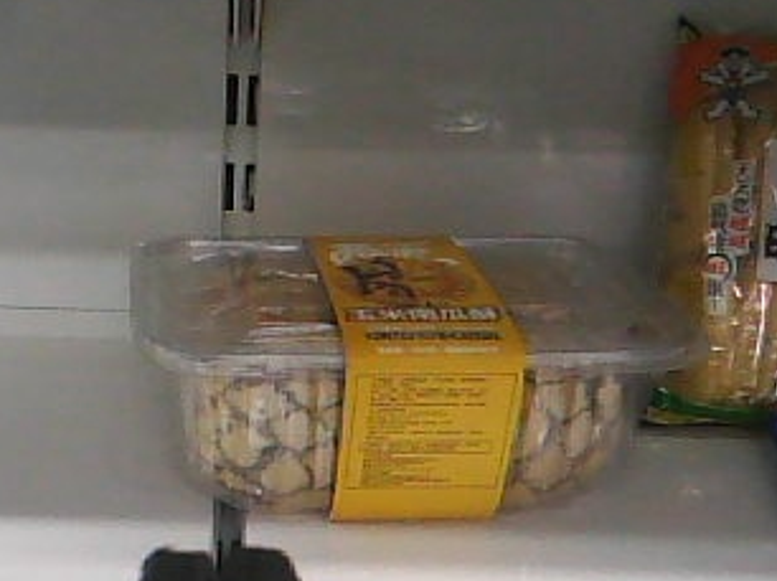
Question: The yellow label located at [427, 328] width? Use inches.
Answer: 2.9 in

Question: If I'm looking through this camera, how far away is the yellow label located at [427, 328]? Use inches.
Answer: 20.5 in

